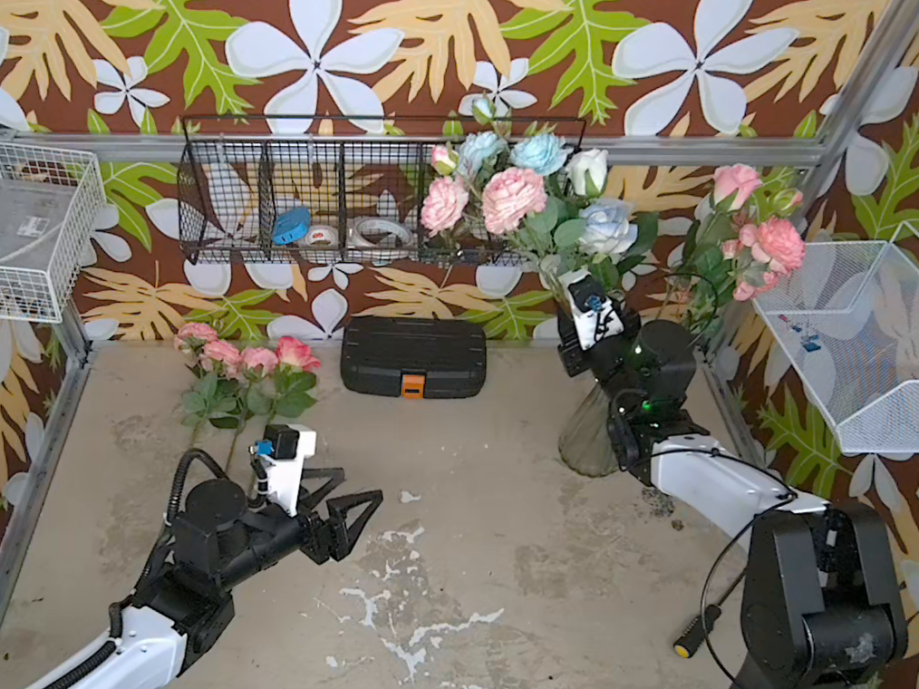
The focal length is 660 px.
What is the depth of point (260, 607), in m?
0.921
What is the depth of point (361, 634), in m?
0.895
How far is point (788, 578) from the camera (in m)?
1.018
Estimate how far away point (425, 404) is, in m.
1.144
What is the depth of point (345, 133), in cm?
94.7
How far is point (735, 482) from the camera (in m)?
0.587
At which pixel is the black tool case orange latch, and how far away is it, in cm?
(412, 358), 115.0 cm
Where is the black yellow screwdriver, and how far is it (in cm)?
(684, 645), 85.9 cm
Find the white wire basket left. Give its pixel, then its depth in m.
(4, 232), 0.865 m
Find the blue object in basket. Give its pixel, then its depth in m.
(292, 224), 0.977 m
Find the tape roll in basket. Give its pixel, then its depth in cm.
(377, 229), 100.1 cm
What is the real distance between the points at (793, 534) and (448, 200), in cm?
47.8
